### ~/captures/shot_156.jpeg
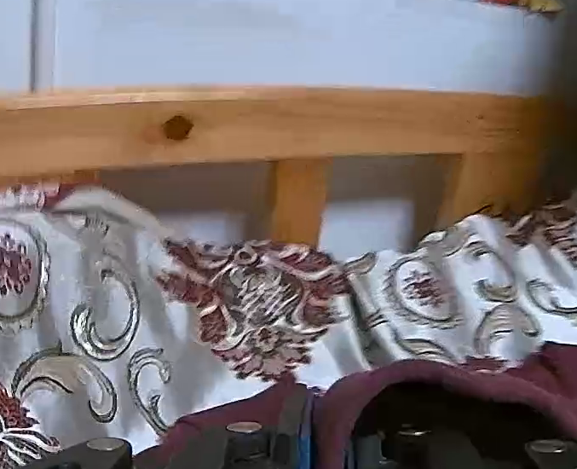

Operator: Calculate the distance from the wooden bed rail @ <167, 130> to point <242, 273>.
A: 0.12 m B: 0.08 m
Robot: A: 0.12 m
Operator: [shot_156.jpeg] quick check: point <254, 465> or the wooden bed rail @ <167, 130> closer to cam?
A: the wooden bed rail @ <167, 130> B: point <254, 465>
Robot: B: point <254, 465>
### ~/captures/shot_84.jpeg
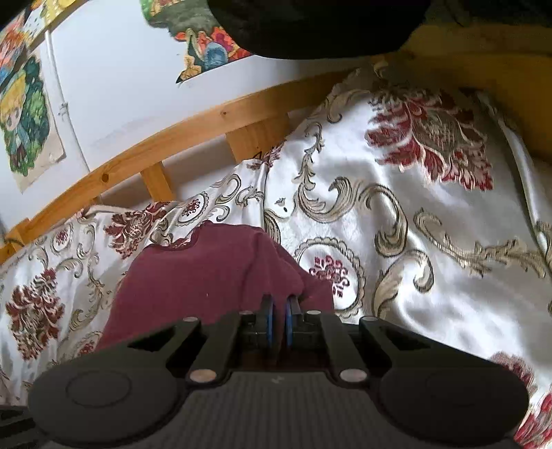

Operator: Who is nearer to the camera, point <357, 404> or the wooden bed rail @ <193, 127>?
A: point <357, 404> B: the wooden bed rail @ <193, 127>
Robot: A: point <357, 404>
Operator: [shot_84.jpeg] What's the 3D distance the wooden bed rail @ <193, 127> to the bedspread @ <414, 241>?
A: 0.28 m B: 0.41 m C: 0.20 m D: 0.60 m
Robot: B: 0.41 m
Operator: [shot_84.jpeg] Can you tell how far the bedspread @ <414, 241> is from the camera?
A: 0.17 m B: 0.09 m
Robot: A: 0.17 m
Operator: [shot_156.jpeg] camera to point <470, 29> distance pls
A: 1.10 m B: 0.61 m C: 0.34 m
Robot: B: 0.61 m
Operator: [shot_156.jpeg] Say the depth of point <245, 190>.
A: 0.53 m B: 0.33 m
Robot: A: 0.53 m
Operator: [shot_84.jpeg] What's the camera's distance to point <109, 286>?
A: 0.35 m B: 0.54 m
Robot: A: 0.35 m
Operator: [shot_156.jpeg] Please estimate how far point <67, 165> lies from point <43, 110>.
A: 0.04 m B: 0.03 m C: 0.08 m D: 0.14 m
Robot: A: 0.04 m
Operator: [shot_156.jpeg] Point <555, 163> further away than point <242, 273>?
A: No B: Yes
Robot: B: Yes
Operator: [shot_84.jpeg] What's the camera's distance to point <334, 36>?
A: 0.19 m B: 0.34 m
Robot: A: 0.19 m
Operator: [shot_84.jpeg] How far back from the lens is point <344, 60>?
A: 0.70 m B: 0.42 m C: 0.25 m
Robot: B: 0.42 m
